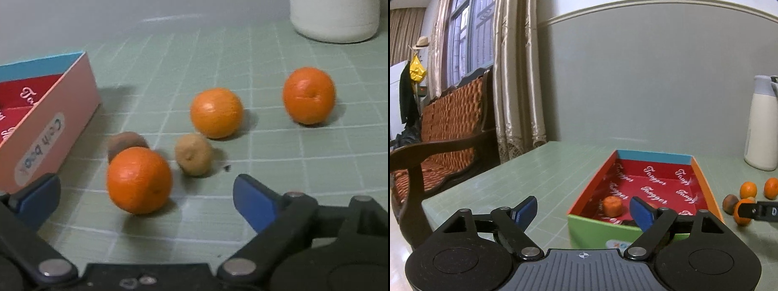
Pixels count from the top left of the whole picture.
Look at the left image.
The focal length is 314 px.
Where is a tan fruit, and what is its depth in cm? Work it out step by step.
Location: (193, 154)
Edge pixels: (191, 176), (196, 133)
Span in pixels = √((196 − 191)² + (176 − 133)²) = 43 px
True span ≈ 2.8 cm
Depth = focal length × true span / span in pixels = 314 × 2.8 / 43 = 20.4 cm
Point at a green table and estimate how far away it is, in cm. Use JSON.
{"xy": [344, 154], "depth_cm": 18.1}
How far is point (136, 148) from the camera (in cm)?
17.9
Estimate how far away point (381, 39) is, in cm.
30.9
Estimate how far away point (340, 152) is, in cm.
18.4
